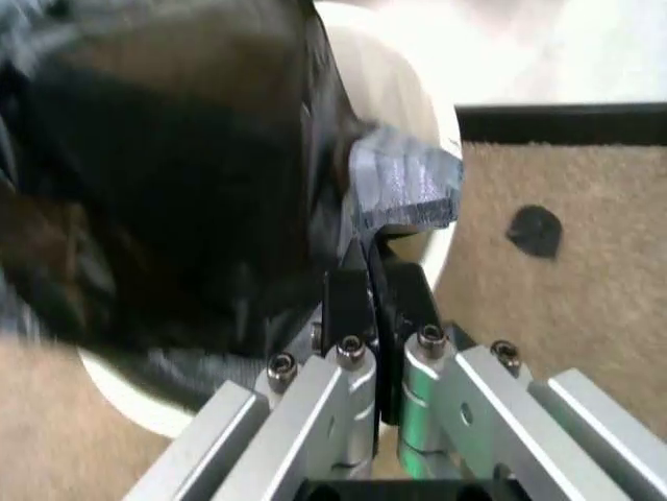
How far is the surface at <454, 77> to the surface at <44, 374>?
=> 692 mm
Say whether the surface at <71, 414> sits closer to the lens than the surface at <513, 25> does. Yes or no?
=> no
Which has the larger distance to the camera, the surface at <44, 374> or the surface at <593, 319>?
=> the surface at <44, 374>
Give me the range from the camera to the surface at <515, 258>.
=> 443 mm
